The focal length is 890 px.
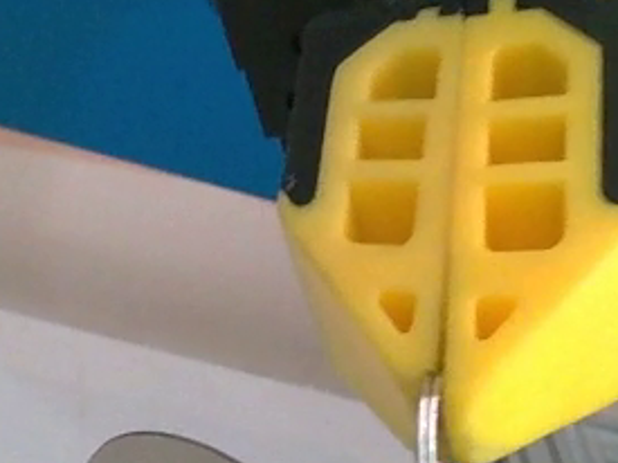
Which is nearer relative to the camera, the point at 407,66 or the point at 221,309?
the point at 407,66

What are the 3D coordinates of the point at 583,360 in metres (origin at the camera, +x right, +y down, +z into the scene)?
(0.035, 0.016, 0.118)

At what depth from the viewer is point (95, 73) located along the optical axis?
0.67 m

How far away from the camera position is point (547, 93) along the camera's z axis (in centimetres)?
13.1

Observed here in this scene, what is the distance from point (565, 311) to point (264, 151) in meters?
0.60

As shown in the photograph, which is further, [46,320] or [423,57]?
[46,320]

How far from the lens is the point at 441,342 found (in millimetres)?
114

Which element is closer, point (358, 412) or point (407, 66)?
point (407, 66)

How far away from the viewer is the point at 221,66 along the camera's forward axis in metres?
0.67

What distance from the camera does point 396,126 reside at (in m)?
0.13

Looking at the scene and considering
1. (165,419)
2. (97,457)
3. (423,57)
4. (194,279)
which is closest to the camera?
(423,57)

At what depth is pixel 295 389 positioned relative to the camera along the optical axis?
0.73 meters

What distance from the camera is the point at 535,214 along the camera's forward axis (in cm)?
12.0

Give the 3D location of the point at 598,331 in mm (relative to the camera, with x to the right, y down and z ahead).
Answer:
(37, 13, 117)

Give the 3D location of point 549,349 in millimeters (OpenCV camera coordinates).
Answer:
(29, 14, 113)

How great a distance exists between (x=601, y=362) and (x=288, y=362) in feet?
2.30

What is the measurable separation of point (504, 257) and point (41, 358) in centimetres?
61.0

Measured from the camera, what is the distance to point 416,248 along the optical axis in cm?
11.9

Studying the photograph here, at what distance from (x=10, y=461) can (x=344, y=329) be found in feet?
1.71

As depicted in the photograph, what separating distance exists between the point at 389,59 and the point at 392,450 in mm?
609

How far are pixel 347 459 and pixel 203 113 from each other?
28.8 centimetres

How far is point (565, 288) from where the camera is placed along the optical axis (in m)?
0.11

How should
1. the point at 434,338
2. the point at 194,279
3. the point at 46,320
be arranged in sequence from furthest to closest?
the point at 194,279, the point at 46,320, the point at 434,338
